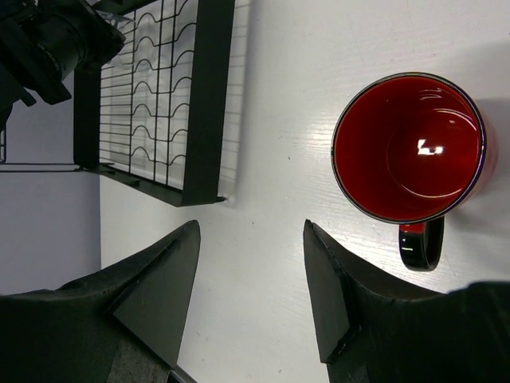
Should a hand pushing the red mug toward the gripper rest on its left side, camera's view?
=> No
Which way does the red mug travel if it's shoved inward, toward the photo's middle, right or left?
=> Left
